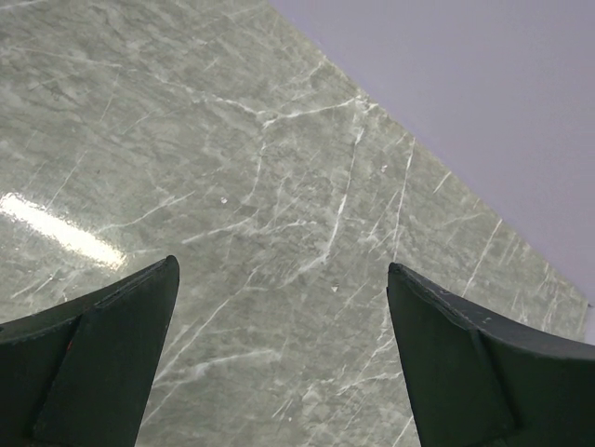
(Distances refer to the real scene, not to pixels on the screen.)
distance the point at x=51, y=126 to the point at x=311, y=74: 12.7 inches
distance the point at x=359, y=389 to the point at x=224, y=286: 8.6 inches
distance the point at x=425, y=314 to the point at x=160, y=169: 13.4 inches
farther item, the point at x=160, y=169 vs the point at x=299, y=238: the point at x=299, y=238
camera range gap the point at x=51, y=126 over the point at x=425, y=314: 9.2 inches
